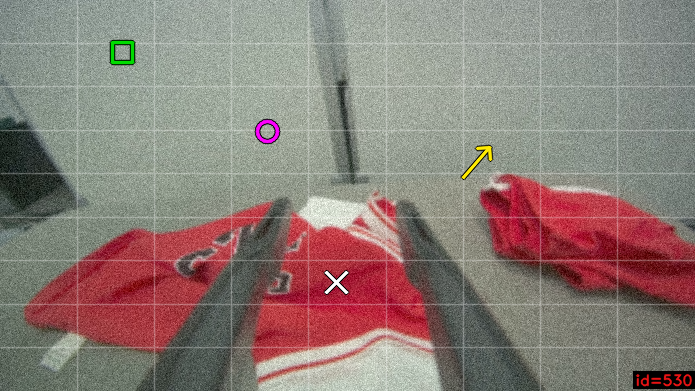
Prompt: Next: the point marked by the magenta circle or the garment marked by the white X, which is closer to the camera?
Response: The garment marked by the white X

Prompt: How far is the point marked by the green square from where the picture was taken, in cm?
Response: 65.0 cm

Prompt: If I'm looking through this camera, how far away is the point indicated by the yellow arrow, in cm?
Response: 64.5 cm

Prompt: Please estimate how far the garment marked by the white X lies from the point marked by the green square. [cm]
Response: 83.3 cm

